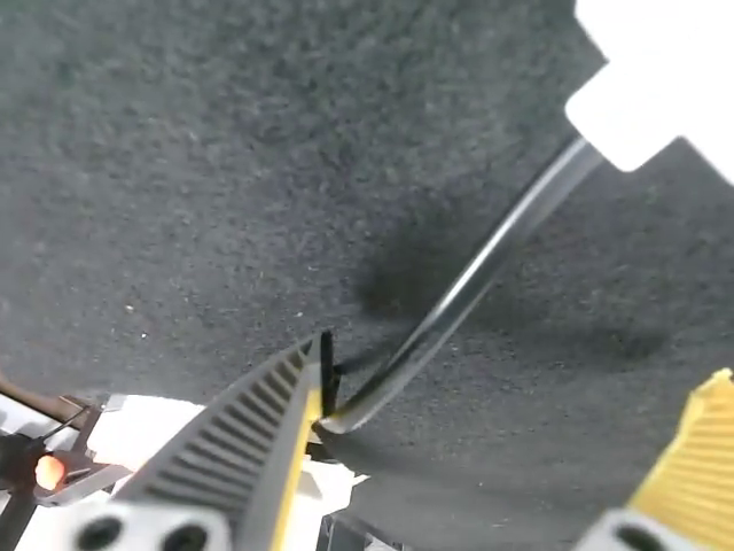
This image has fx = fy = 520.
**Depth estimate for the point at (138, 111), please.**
97mm

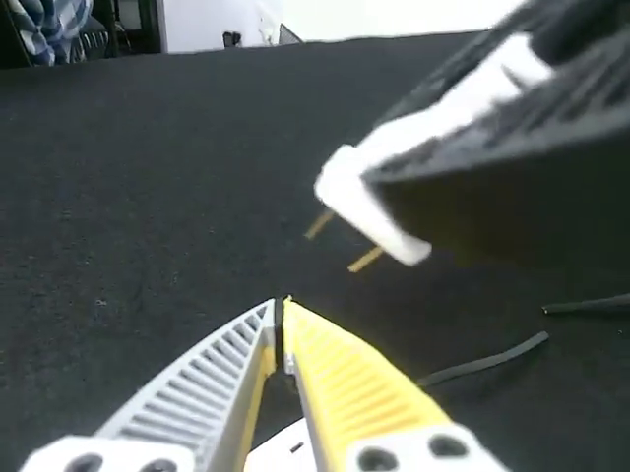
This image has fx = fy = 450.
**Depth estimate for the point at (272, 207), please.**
291mm

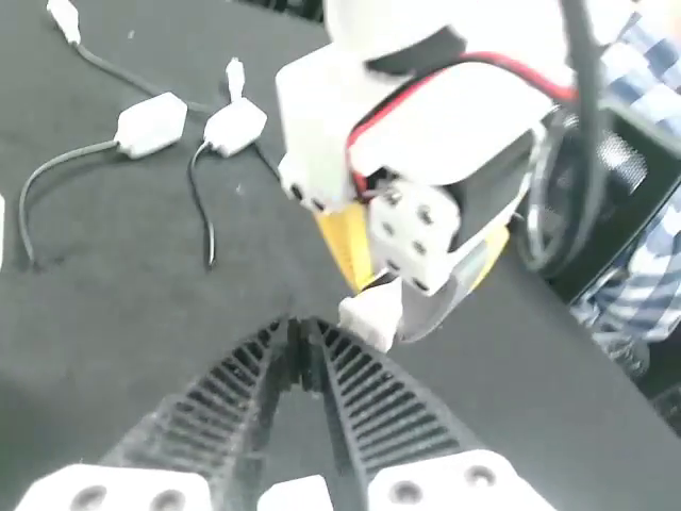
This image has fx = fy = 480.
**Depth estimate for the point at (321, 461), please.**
259mm

